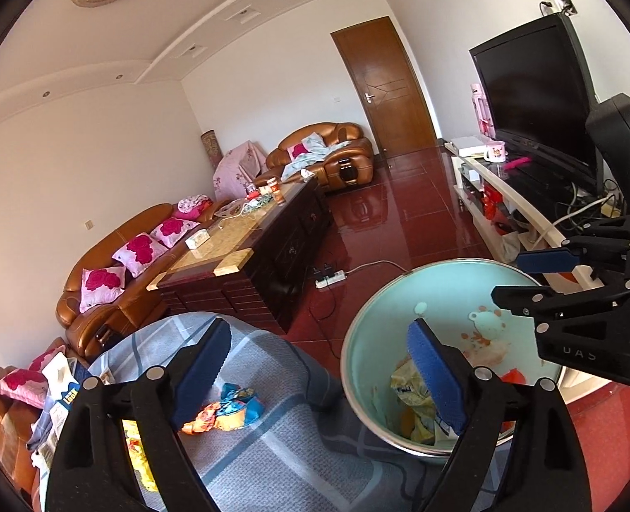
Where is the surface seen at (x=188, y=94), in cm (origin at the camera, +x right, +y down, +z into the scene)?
(-219.5, -276.6, 334.2)

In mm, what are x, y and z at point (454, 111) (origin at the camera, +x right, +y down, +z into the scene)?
(1405, -1458, 1999)

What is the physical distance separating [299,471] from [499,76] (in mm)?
1237

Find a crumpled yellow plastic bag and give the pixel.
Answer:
(409, 390)

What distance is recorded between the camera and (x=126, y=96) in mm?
2303

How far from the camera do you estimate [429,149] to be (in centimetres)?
308.5

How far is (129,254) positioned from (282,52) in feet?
10.774

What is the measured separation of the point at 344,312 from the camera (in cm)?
114.7

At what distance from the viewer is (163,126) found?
2.961m

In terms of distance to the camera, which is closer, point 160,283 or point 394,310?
point 394,310

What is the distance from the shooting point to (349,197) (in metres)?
2.481

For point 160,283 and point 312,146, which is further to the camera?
point 312,146

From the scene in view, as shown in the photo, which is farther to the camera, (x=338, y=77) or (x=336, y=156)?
(x=338, y=77)

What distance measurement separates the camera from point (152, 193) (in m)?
2.718

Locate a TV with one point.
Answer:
[529, 90]

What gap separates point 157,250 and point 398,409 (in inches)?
93.87

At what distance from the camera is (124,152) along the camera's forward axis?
7.768 ft

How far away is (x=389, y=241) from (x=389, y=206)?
548mm

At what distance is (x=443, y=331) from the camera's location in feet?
1.000
